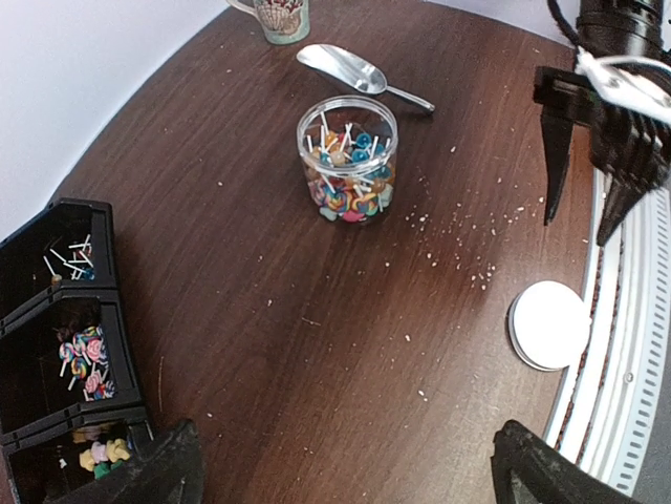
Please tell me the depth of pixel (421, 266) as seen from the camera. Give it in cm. 33.2
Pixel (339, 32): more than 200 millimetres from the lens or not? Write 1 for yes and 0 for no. 1
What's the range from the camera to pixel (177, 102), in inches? 18.0
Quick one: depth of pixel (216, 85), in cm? 46.2
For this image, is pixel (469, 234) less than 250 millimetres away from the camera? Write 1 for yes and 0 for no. 0
